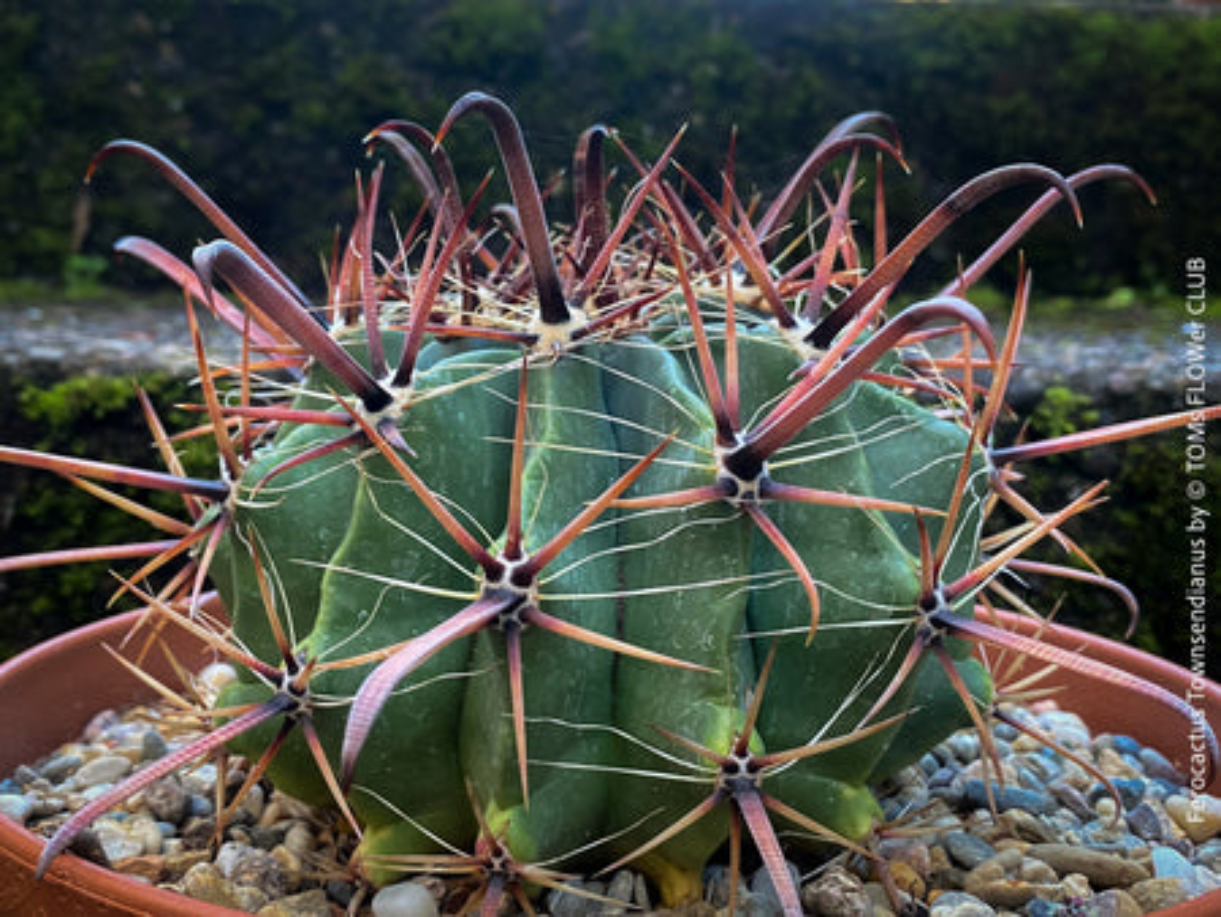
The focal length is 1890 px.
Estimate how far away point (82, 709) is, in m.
0.38
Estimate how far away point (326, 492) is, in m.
0.29
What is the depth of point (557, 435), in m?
0.28
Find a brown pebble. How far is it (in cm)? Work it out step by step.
Position in the image: (1089, 864)
Opposite edges: (1029, 850), (1146, 877)
Size in the image = sqrt((1146 - 1029)^2 + (877 - 850)^2) = 120 px
Actual size ≈ 2.0 cm
Distance from the camera = focal length * actual size / size in the image = 1890 * 2.0 / 120 = 31.5 cm
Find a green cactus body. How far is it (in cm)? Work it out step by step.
Position in the image: (606, 592)
Opposite edges: (237, 625), (970, 560)
Size in the image = sqrt((970 - 237)^2 + (625 - 560)^2) = 736 px
Actual size ≈ 10.9 cm
Distance from the camera = focal length * actual size / size in the image = 1890 * 10.9 / 736 = 28.0 cm
